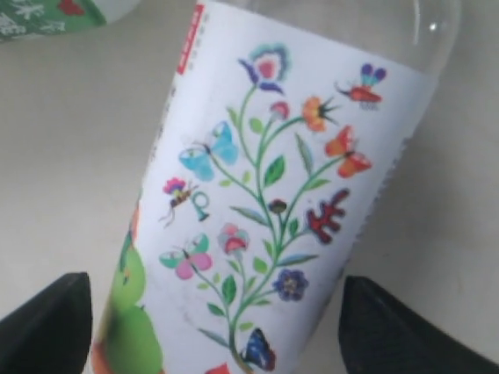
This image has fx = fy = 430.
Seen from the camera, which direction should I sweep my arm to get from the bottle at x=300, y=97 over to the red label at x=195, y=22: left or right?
left

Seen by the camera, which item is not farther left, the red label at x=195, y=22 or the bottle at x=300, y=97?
the bottle

